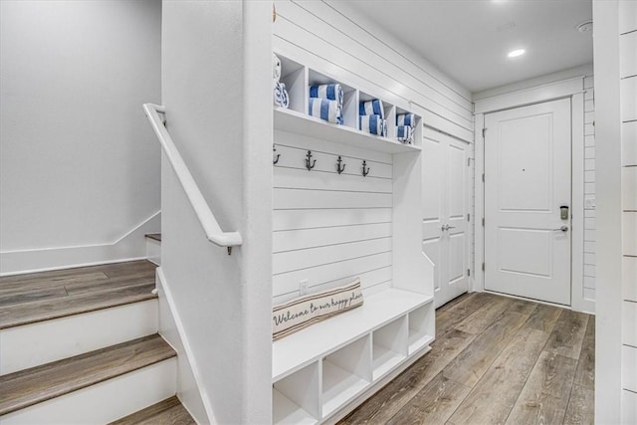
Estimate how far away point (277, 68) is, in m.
1.574
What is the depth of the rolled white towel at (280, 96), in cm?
159.7
